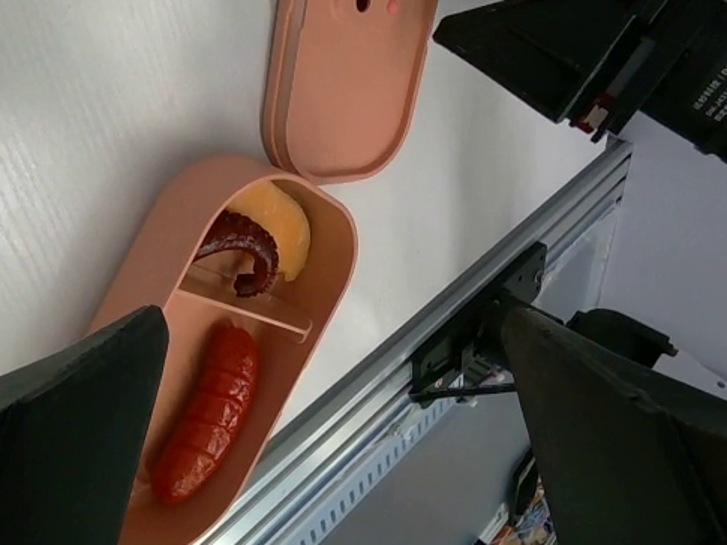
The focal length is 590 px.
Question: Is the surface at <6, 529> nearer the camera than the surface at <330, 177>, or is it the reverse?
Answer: the surface at <6, 529>

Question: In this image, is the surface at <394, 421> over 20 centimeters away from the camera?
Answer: yes

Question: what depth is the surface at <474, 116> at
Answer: 40.4 centimeters

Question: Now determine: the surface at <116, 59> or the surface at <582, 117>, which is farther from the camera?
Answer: the surface at <582, 117>

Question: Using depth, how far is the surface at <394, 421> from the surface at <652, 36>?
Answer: 35.0 centimeters

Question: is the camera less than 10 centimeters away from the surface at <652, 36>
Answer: no

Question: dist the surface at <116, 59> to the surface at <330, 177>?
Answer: 12.7 centimeters

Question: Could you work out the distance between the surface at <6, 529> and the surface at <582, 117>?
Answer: 25.9 centimeters

